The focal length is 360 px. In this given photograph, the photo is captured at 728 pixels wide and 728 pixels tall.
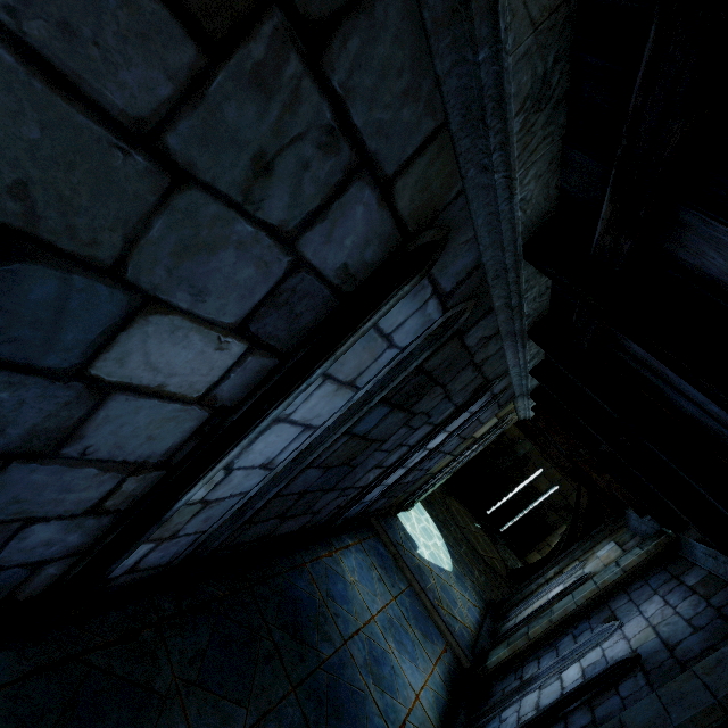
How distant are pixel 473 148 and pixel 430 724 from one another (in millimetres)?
6435

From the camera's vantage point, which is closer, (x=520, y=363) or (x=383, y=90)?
(x=383, y=90)

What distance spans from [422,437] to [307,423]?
2.76 metres

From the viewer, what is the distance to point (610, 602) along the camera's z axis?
5391 mm

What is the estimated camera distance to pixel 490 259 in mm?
2533

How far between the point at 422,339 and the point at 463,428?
12.8 ft

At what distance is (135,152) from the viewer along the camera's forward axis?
1.00 metres

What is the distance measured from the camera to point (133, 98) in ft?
3.01

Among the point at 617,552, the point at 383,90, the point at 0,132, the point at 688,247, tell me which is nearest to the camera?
the point at 0,132

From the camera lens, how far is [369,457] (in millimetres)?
4371

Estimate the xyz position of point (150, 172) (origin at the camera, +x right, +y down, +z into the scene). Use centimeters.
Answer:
(-62, -55, 105)

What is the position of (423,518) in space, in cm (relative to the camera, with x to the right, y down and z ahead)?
(170, 439, 1036)

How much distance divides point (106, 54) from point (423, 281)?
174cm

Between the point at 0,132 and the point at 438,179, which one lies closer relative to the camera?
the point at 0,132

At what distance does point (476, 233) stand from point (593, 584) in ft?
21.2

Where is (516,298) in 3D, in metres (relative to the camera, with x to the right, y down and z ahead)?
(1.31, -0.56, 3.12)

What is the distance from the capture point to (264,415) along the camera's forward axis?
7.69 feet

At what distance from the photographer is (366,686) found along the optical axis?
14.3ft

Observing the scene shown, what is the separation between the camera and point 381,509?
7566 mm

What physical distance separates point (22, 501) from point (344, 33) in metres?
2.28

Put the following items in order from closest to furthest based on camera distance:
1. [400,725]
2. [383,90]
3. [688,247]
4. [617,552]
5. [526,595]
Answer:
1. [383,90]
2. [688,247]
3. [400,725]
4. [617,552]
5. [526,595]

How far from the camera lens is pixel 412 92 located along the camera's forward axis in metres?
1.33

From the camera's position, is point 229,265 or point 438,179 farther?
point 438,179
